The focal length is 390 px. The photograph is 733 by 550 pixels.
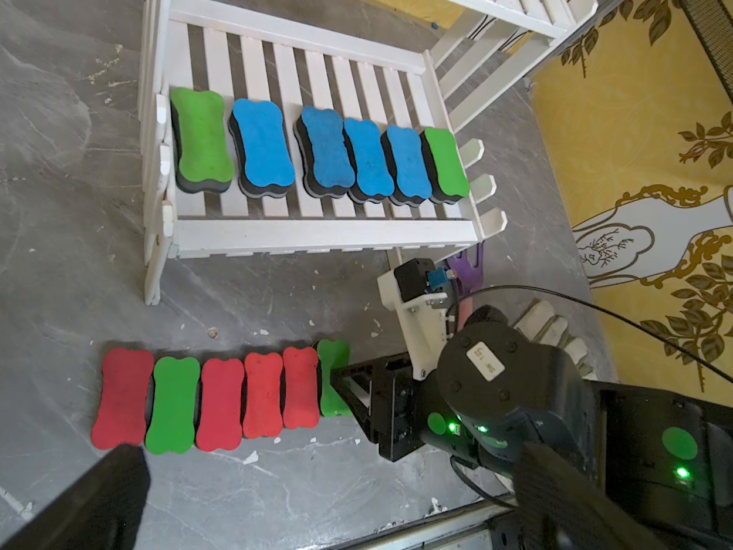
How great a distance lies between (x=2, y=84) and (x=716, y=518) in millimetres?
589

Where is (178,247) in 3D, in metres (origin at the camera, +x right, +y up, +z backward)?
(-0.120, 0.017, -0.236)

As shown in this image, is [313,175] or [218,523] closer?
[313,175]

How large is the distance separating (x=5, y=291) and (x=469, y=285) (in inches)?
20.24

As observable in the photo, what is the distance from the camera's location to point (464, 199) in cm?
39.7

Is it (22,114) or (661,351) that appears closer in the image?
(22,114)

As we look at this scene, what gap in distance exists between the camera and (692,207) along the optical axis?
675 millimetres

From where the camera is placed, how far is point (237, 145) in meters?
0.281

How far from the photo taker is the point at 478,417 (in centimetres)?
22.6

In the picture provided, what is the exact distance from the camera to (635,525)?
7.7 centimetres

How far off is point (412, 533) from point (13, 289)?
42.9 centimetres

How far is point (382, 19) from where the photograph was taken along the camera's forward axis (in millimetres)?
663

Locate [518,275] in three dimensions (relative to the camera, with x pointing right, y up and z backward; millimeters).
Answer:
(232, 3, -643)

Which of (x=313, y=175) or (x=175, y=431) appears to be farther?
(x=175, y=431)

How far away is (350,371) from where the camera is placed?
37.4cm

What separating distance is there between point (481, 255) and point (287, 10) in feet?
1.461

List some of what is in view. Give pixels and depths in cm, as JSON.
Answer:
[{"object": "white shelf", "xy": [326, 239], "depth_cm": 30.0}]

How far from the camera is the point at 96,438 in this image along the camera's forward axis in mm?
292
